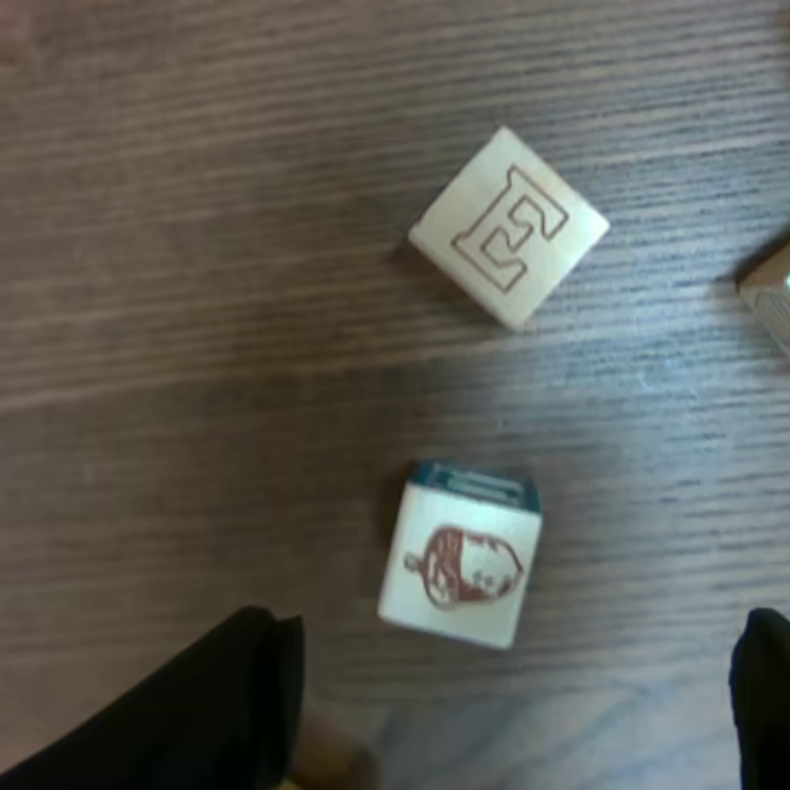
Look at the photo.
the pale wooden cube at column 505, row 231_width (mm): 30
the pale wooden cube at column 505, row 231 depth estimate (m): 0.15
